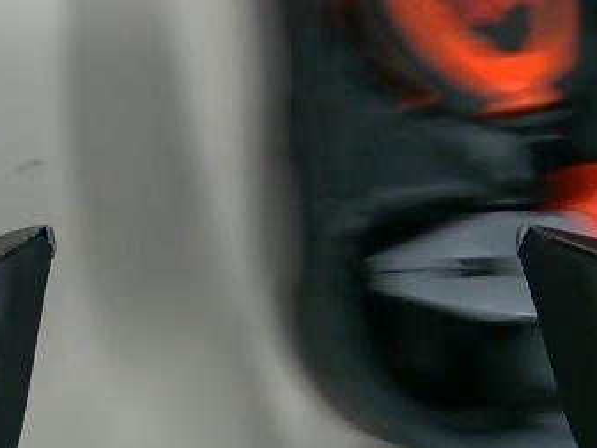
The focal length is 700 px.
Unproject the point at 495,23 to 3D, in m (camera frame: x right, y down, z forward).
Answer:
(0.041, -0.043, 0.152)

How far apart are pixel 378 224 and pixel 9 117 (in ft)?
0.23

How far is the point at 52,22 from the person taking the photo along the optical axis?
0.13 metres

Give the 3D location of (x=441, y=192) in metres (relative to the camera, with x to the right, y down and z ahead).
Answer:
(0.027, -0.006, 0.138)

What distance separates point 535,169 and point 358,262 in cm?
4.7

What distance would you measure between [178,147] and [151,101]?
11mm

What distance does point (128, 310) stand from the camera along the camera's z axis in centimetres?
12.6

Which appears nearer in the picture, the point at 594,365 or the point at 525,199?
the point at 594,365

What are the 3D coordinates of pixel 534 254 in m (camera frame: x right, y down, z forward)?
(0.033, 0.004, 0.104)

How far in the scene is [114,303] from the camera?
0.12 metres

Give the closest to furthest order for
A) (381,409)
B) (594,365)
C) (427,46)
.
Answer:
(594,365) → (381,409) → (427,46)

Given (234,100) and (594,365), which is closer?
(594,365)

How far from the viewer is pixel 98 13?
13.7 cm

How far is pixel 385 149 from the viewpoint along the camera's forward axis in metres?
0.14

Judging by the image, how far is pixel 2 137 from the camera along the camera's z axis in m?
0.13

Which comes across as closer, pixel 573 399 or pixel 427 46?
pixel 573 399

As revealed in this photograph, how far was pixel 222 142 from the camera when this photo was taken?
0.461 feet

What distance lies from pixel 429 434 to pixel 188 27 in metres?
0.09

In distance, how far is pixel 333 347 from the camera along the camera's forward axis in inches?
4.74

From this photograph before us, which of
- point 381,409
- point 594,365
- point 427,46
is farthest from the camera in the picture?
point 427,46

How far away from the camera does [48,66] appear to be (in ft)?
0.43

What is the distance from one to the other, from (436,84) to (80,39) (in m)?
0.07

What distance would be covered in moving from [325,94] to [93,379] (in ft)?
0.22
